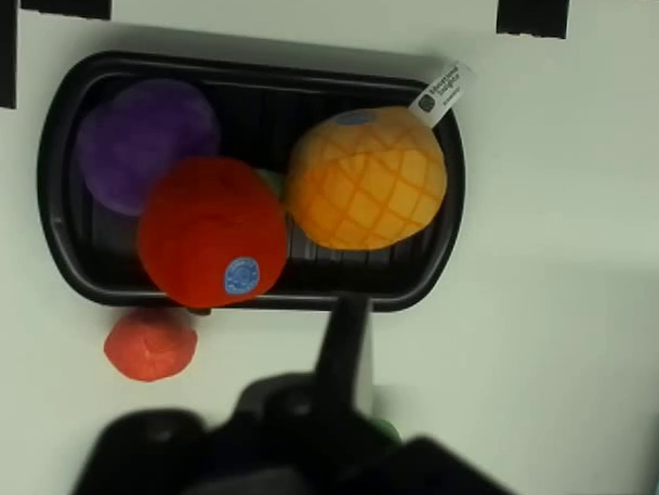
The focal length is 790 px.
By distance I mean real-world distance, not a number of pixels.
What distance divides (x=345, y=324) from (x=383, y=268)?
388mm

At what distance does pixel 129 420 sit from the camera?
11.3 centimetres

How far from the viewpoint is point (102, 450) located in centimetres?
11.0

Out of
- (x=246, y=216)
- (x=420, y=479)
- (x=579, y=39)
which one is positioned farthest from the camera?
(x=579, y=39)

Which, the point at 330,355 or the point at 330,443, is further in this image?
the point at 330,355

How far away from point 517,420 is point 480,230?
6.09 inches

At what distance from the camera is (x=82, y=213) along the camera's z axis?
1.636ft

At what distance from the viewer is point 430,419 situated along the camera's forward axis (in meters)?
0.581

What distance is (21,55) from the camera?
1.579 feet

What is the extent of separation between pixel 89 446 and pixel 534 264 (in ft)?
1.072

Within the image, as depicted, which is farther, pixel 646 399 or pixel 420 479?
pixel 646 399

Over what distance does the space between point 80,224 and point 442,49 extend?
24.8cm

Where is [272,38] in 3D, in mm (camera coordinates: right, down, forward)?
(-34, -128, 491)

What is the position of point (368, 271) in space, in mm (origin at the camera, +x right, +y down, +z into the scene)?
(27, 16, 530)

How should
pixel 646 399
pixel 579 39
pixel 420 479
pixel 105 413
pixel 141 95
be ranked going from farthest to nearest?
1. pixel 646 399
2. pixel 105 413
3. pixel 579 39
4. pixel 141 95
5. pixel 420 479

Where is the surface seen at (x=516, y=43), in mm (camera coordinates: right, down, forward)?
(123, -134, 507)

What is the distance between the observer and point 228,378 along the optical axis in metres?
0.554

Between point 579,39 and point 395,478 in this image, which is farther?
point 579,39

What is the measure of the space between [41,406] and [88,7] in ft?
0.841

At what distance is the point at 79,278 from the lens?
1.645 ft

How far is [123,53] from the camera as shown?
0.472 m

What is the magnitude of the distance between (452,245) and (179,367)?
0.191 m

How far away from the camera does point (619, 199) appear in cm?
54.6
